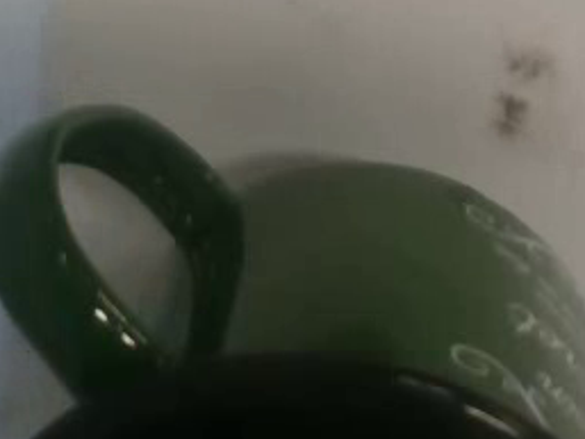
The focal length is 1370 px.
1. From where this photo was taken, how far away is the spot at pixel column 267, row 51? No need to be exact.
About 239 mm
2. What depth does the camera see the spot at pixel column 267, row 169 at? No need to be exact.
About 243 mm
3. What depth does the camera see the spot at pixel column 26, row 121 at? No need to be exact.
About 246 mm
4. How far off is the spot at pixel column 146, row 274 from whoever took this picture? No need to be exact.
About 259 mm
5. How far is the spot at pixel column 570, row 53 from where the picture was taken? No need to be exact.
About 234 mm
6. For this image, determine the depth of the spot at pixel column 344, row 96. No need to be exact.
About 239 mm
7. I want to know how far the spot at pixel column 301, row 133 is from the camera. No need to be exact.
About 241 mm
